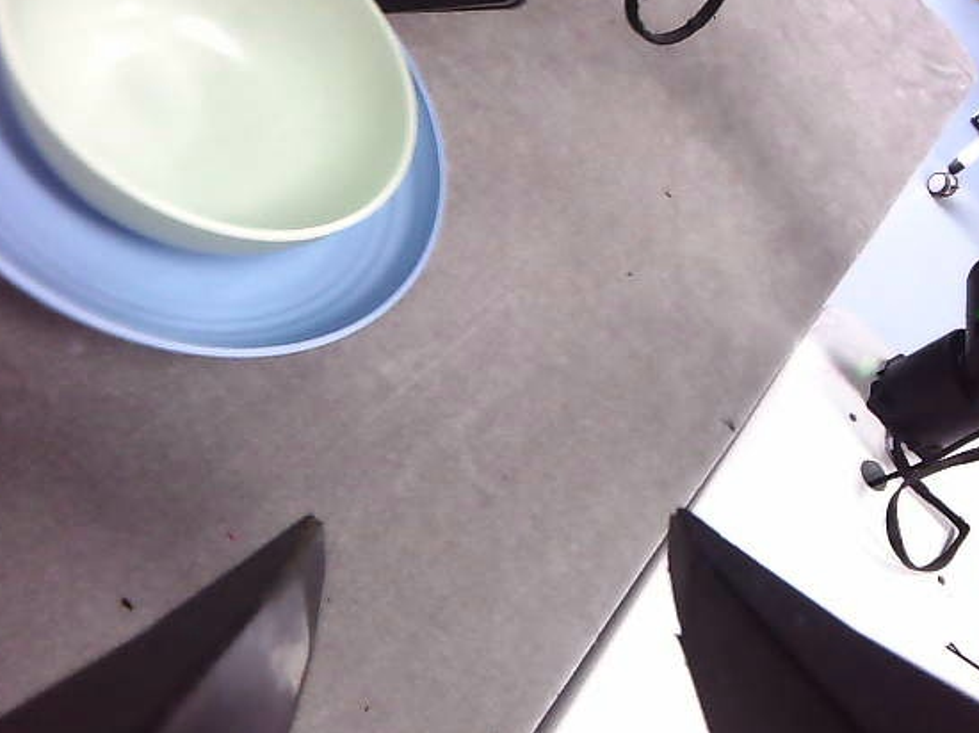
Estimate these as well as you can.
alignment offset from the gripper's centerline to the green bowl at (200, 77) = left 13 centimeters, up 6 centimeters
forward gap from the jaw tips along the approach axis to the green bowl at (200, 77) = 25 centimeters
